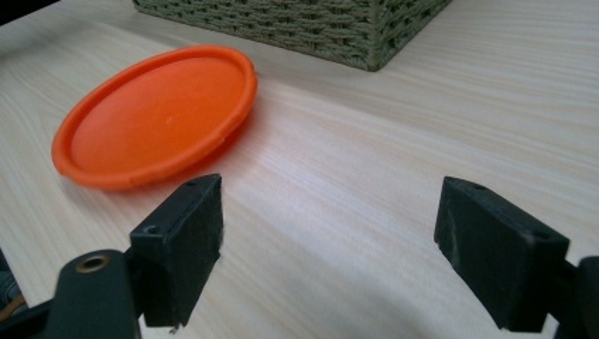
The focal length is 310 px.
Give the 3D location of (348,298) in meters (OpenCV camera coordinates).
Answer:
(0.021, 0.056, 0.131)

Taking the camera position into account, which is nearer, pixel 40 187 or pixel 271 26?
pixel 40 187

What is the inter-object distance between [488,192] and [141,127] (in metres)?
0.23

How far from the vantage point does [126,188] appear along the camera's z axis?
0.594 feet

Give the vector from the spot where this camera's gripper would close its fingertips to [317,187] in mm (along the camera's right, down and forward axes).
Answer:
(1, 3, 61)

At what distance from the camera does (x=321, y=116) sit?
0.694 ft

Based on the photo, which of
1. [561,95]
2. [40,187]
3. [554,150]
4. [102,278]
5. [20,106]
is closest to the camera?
[102,278]

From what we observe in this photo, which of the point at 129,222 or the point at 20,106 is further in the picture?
the point at 20,106

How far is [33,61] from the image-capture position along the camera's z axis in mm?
379

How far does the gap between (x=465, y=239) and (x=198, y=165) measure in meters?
0.16

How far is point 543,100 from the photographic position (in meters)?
0.18

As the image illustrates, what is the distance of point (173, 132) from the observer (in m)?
0.22

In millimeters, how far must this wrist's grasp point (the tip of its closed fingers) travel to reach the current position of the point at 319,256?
49

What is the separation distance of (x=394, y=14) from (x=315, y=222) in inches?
6.39

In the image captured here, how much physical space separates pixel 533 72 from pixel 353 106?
12.0 centimetres

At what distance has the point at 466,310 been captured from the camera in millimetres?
121

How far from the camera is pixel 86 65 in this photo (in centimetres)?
34.1

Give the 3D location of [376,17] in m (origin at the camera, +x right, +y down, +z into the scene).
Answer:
(0.052, -0.101, 0.204)

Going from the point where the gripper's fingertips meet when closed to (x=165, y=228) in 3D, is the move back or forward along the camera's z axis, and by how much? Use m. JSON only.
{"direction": "back", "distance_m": 0.047}

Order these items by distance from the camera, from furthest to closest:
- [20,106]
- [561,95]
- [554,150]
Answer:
[20,106], [561,95], [554,150]

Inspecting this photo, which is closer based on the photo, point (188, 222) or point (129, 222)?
point (188, 222)

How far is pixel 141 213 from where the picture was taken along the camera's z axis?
184 mm

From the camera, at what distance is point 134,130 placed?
0.23 m

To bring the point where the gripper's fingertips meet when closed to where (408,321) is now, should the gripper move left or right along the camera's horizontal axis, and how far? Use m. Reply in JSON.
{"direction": "right", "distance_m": 0.035}

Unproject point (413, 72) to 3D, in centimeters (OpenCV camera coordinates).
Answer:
(8.4, -7.1, 22.5)

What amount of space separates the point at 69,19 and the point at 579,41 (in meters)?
0.62

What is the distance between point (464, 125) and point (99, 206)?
231 millimetres
